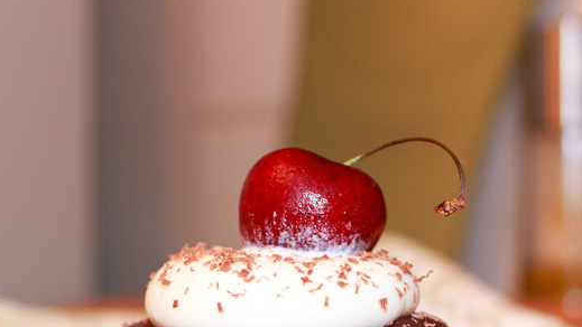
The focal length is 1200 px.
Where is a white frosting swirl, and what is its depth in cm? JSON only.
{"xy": [278, 296], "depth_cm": 21.9}
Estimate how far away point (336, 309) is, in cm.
21.9
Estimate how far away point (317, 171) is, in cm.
23.3
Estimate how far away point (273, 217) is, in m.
0.234
